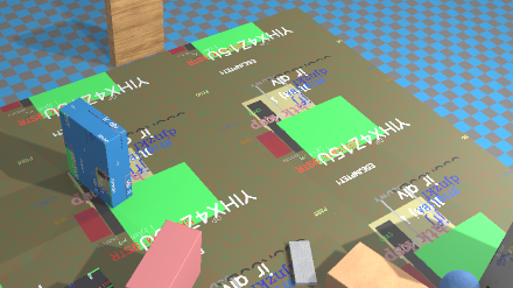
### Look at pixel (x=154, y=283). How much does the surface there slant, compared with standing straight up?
90 deg

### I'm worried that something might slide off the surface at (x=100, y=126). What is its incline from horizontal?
0 deg

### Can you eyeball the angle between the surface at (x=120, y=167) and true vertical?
0 deg

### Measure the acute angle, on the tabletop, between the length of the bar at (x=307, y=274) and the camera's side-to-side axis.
84 deg

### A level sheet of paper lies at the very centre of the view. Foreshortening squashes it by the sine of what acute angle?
42 deg

